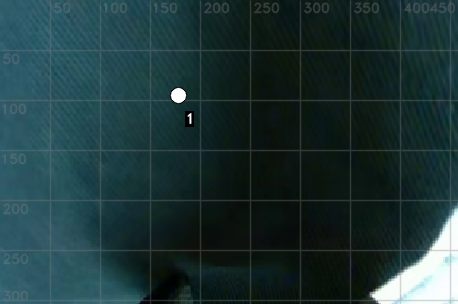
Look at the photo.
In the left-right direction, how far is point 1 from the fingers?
left 16 mm
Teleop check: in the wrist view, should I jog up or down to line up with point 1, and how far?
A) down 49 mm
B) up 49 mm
B) up 49 mm
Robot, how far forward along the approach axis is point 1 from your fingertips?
6 mm
